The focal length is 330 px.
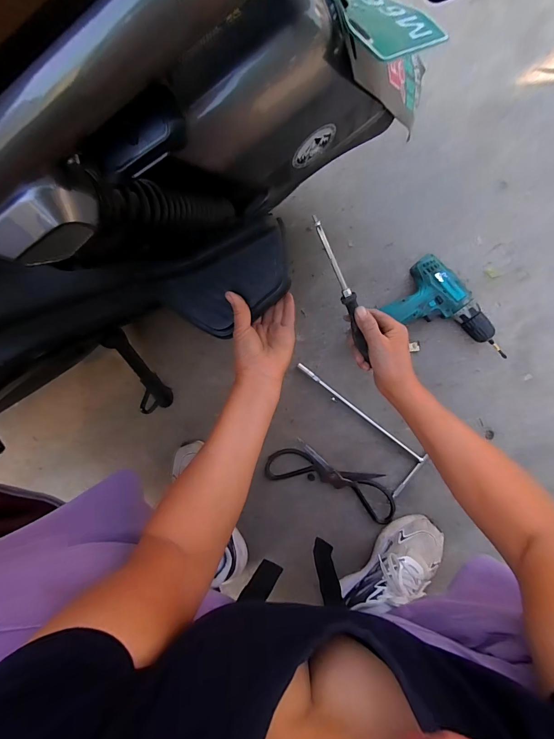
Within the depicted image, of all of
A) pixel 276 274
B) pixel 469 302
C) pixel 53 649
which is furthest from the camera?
pixel 469 302

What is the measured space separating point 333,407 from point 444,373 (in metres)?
0.21

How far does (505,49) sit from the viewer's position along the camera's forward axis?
0.62 metres

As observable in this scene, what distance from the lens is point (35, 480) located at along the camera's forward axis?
66.6 centimetres

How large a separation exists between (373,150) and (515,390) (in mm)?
519

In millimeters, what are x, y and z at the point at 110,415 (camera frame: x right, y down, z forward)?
(-329, 92, 650)

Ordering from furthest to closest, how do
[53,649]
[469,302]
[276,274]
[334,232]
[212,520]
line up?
[334,232]
[469,302]
[276,274]
[212,520]
[53,649]

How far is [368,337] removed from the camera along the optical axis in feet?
1.46

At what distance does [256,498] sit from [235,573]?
0.432 ft

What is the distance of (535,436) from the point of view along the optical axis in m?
0.59

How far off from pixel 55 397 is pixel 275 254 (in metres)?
0.55

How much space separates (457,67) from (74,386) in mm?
944

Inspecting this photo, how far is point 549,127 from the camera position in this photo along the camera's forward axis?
60.6cm

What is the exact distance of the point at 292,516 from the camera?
628 mm

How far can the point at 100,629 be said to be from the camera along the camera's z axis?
0.20 meters

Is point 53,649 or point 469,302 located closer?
point 53,649

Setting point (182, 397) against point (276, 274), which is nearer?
point (276, 274)

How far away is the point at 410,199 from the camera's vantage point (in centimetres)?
64.9

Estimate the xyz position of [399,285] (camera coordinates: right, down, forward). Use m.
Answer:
(0.231, -0.157, 0.630)

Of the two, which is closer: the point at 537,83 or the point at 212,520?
the point at 212,520

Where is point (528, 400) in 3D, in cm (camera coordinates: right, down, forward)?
(45.1, 5.5, 59.7)

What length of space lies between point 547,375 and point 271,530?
0.58 m

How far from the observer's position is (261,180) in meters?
0.37
